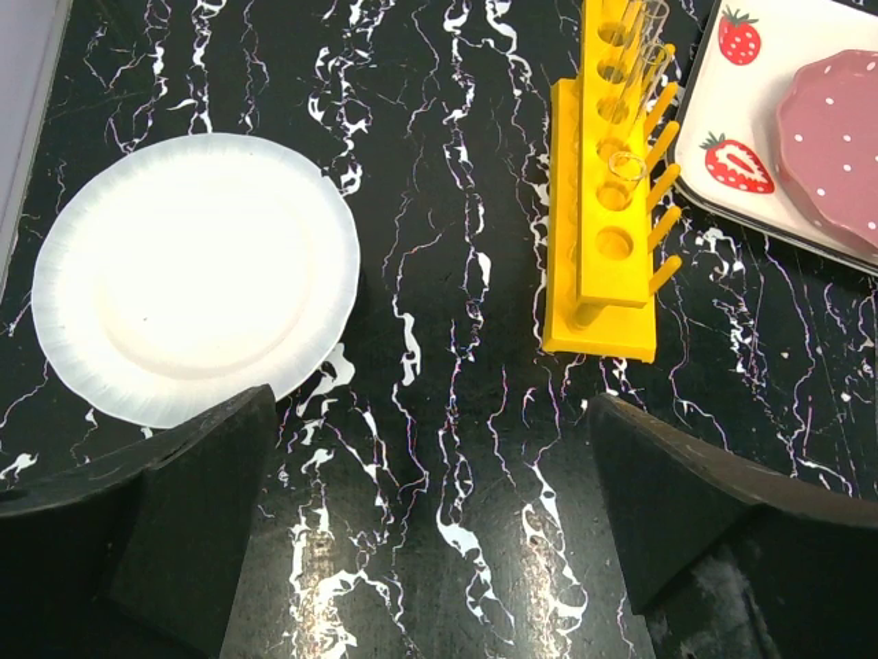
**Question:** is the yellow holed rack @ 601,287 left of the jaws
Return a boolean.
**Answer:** False

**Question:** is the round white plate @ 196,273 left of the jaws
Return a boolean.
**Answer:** True

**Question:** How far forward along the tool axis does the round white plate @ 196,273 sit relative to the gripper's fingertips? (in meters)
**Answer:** 0.191 m

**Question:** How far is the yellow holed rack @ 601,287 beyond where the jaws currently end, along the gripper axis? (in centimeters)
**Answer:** 13.0 cm

